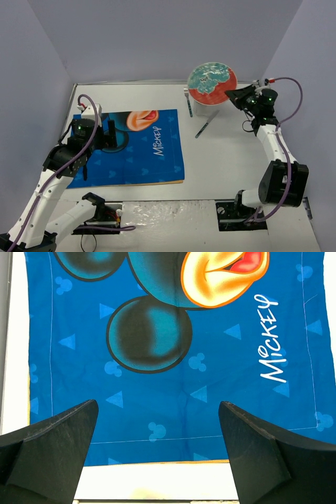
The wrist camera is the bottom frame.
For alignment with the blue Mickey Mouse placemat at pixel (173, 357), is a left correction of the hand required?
Nope.
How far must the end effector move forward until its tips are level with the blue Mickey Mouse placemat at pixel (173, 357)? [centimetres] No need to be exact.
About 20 centimetres.
